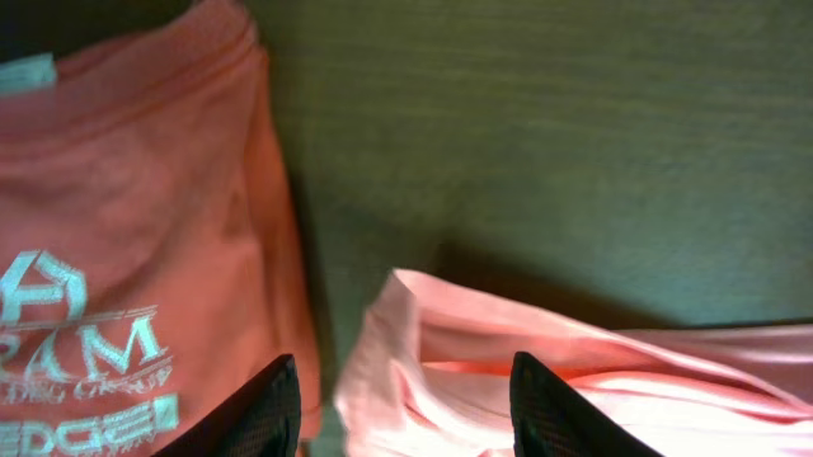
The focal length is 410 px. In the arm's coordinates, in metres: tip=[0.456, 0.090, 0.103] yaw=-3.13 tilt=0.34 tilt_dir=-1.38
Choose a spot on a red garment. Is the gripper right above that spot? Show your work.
Red garment: pixel (154, 286)
Spot straight below the gripper: (420, 271)
Offset right in the image ≈ -0.111 m
Offset up in the image ≈ -0.001 m
Image right, in the arm's axes = (cos(yaw), sin(yaw)) = (cos(-3.13), sin(-3.13)) = (-1.000, -0.012)
Image up, in the arm's axes = (-sin(yaw), cos(yaw)) = (0.012, -1.000)
Move = offset right × image right + offset up × image up = -0.111 × (-1.000, -0.012) + (-0.001) × (0.012, -1.000) = (0.111, 0.002) m
Goal = tip + move = (0.456, 0.090) + (0.111, 0.002) = (0.567, 0.092) m
Distance to move = √(0.111² + 0.002²) = 0.111 m
Lined up (within 0.02 m)? 0.111 ≥ 0.02, so no
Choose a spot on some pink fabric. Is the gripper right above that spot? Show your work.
Pink fabric: pixel (704, 391)
Spot straight below the gripper: (420, 271)
Offset right in the image ≈ 0.134 m
Offset up in the image ≈ -0.053 m
Image right, in the arm's axes = (cos(yaw), sin(yaw)) = (cos(-3.13), sin(-3.13)) = (-1.000, -0.012)
Image up, in the arm's axes = (-sin(yaw), cos(yaw)) = (0.012, -1.000)
Move = offset right × image right + offset up × image up = 0.134 × (-1.000, -0.012) + (-0.053) × (0.012, -1.000) = (-0.135, 0.051) m
Goal = tip + move = (0.456, 0.090) + (-0.135, 0.051) = (0.321, 0.141) m
Distance to move = √((-0.135)² + 0.051²) = 0.144 m
Lined up (within 0.02 m)? 0.144 ≥ 0.02, so no
